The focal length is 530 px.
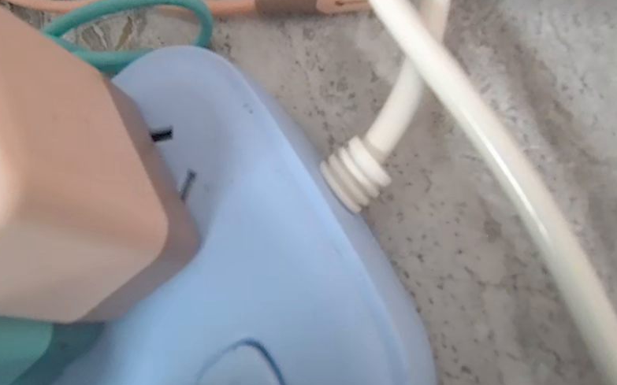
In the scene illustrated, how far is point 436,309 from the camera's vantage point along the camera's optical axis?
0.370ft

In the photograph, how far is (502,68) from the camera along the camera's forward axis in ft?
0.378

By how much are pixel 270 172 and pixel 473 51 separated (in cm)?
5.4

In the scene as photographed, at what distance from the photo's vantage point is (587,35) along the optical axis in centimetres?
11.0

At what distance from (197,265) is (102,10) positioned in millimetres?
97

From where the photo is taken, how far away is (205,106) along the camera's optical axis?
4.07 inches

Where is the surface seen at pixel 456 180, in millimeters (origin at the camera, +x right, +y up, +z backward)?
(31, 3, -115)

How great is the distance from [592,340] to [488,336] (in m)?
0.018

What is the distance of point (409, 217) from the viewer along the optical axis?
4.63 inches

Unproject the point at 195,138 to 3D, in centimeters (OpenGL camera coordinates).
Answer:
(-2.3, 1.0, -10.3)

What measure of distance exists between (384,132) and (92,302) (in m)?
0.061

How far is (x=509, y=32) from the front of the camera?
0.116 m

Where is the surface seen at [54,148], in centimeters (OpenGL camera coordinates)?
(-3.4, 0.5, -6.7)

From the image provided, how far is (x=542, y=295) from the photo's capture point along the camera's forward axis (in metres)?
0.106

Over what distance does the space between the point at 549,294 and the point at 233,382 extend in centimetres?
6.2

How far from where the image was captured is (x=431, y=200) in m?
0.116

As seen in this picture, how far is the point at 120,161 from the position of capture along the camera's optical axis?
0.267 ft
